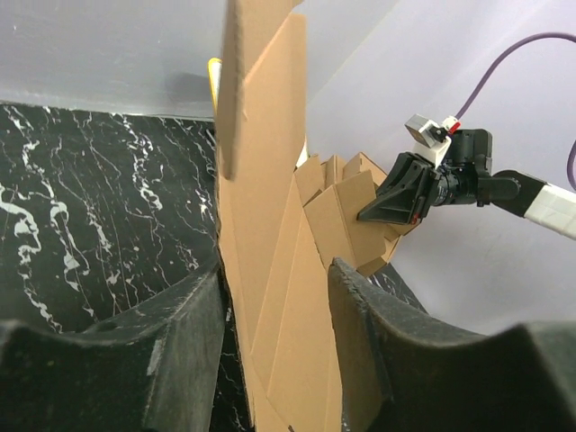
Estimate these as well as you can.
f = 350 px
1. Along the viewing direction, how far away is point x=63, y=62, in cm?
about 49.4 cm
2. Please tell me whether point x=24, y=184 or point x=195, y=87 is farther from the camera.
point x=195, y=87
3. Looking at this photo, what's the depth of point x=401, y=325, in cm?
about 7.6 cm
